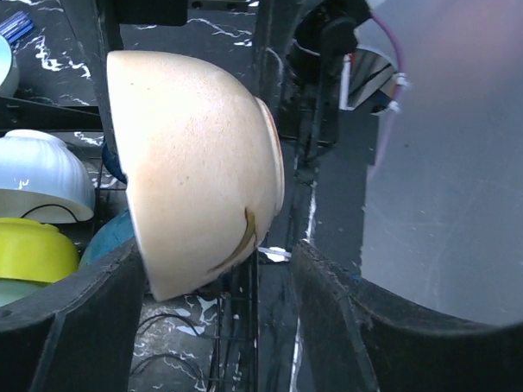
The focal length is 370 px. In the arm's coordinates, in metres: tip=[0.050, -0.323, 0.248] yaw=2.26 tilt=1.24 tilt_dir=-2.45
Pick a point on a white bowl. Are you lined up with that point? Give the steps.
White bowl: at (22, 173)
Where the gripper would land if lowered straight down: (218, 243)
Error right in the picture ≈ -0.155 m
Error up in the picture ≈ 0.084 m
Picture right, in the arm's axes = (cos(yaw), sin(yaw)) = (cos(2.26), sin(2.26)) = (-0.636, 0.772)
Picture up, in the arm's axes = (-sin(yaw), cos(yaw)) = (-0.772, -0.636)
Move = error right × picture right + error up × picture up = -0.155 × (-0.636, 0.772) + 0.084 × (-0.772, -0.636) = (0.034, -0.173) m
New position = tip + move = (0.050, -0.323) + (0.034, -0.173) = (0.084, -0.496) m
Length of the move = √(0.034² + (-0.173)²) = 0.176 m
Lined up (within 0.02 m)? 0.176 ≥ 0.02, so no
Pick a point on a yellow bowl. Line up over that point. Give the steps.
Yellow bowl: at (11, 248)
Where the gripper would land if lowered straight down: (218, 243)
Error right in the picture ≈ -0.160 m
Error up in the picture ≈ 0.028 m
Picture right, in the arm's axes = (cos(yaw), sin(yaw)) = (cos(2.26), sin(2.26)) = (-0.636, 0.772)
Picture up, in the arm's axes = (-sin(yaw), cos(yaw)) = (-0.772, -0.636)
Move = error right × picture right + error up × picture up = -0.160 × (-0.636, 0.772) + 0.028 × (-0.772, -0.636) = (0.080, -0.141) m
New position = tip + move = (0.050, -0.323) + (0.080, -0.141) = (0.130, -0.464) m
Length of the move = √(0.080² + (-0.141)²) = 0.162 m
Lined up to begin with (within 0.02 m)? 0.162 ≥ 0.02, so no
